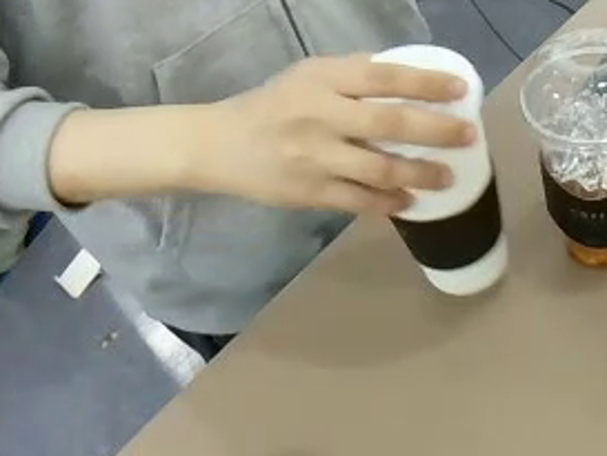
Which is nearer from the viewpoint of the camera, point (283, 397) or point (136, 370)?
point (283, 397)

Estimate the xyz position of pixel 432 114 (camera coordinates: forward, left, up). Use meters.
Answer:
(0.399, -0.063, 0.058)

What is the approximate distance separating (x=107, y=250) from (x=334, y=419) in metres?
0.287

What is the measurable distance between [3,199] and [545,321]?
375 mm

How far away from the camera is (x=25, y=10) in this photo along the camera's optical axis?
1.755ft

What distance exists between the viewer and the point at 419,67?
0.414 metres

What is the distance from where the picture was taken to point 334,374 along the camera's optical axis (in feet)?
1.880

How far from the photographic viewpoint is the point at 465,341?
557 mm

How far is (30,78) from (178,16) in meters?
0.119

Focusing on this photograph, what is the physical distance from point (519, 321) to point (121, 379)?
1.456 m

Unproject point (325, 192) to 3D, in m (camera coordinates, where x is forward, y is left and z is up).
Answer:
(0.427, -0.011, 0.019)

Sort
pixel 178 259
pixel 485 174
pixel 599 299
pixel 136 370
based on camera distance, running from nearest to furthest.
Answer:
pixel 485 174, pixel 599 299, pixel 178 259, pixel 136 370

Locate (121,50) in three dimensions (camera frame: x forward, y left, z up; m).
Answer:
(0.565, 0.132, 0.129)

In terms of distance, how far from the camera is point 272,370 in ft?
1.948

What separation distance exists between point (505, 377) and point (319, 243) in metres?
0.281

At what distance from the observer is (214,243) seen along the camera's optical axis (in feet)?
2.331

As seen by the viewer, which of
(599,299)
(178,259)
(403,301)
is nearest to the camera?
(599,299)

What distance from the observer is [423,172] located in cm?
42.0

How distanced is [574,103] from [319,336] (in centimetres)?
25.6

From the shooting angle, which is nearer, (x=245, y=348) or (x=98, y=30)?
(x=98, y=30)

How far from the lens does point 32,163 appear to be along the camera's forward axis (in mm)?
471

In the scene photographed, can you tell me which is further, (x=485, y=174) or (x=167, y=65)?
(x=167, y=65)

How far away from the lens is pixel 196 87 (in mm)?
592
